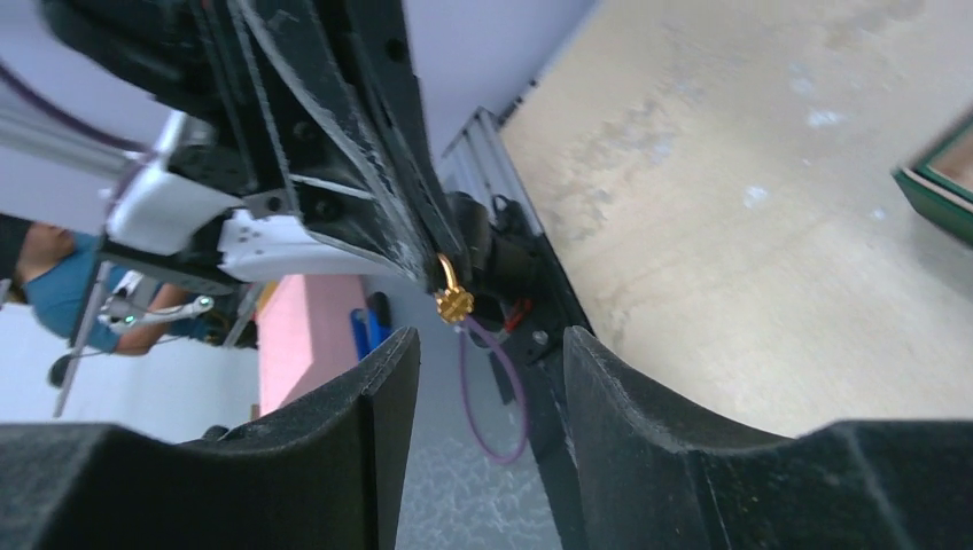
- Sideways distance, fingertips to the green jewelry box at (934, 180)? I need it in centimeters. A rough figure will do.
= right: 23
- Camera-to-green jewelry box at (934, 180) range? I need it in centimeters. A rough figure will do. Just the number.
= 25
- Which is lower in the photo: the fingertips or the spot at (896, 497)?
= the spot at (896, 497)
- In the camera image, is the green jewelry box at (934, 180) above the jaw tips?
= yes
